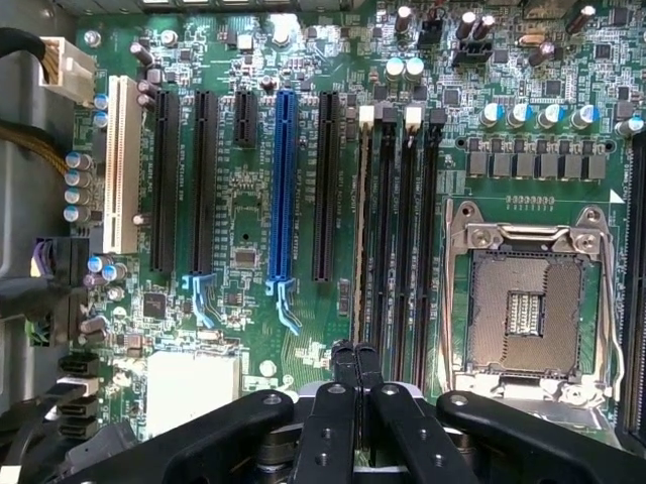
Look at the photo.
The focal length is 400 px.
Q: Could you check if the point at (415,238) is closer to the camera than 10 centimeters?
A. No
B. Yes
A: A
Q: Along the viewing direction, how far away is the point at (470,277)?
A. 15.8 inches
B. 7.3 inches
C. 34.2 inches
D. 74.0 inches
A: B
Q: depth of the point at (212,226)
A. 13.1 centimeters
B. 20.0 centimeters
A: B
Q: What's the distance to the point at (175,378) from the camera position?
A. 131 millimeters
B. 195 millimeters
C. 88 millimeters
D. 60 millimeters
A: B
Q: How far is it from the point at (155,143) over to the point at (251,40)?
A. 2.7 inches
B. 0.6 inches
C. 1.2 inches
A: A
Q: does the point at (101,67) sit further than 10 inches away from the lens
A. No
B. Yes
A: A
